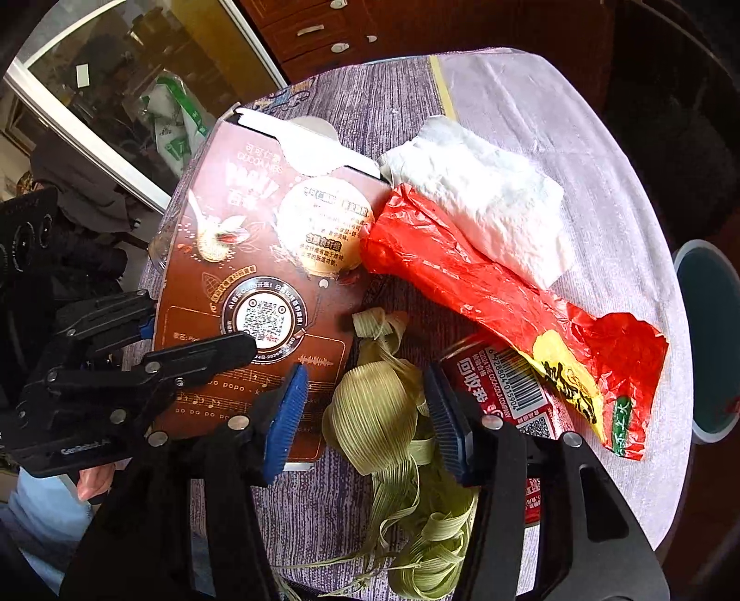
[request] How far away does the spot at (348, 540) sit from the point where this was shot (centimeters)?
[reply] 13.8
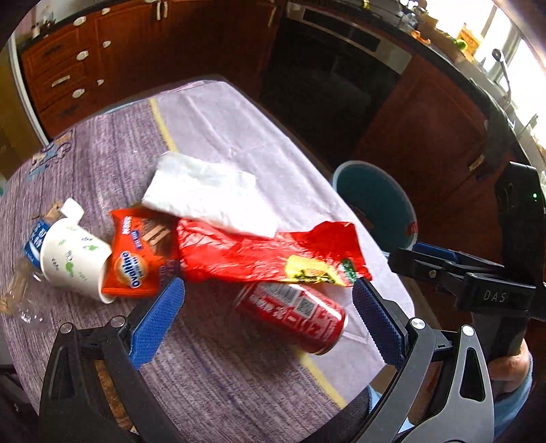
[request] How far away does the spot at (118, 72) sit from the point where this was shot (centimeters)?
[reply] 74.1
